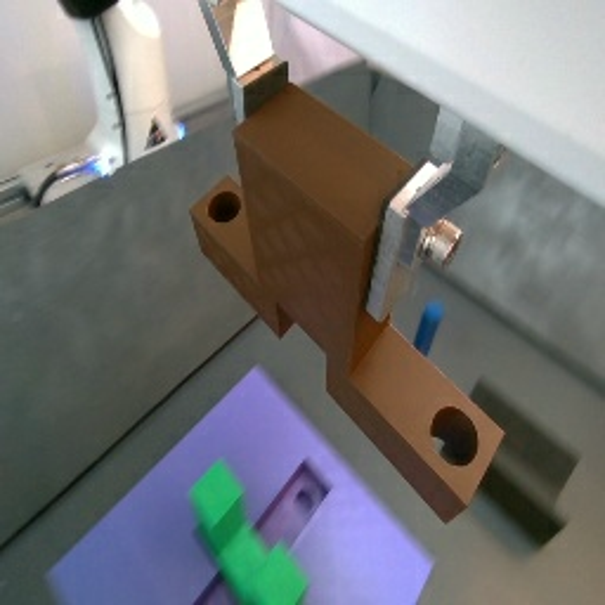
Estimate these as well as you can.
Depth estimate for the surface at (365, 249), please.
Approx. 115 mm
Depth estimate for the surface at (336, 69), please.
Approx. 648 mm
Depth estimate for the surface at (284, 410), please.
Approx. 397 mm
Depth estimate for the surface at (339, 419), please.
Approx. 459 mm
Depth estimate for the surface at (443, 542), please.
Approx. 385 mm
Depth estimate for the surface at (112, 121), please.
Approx. 572 mm
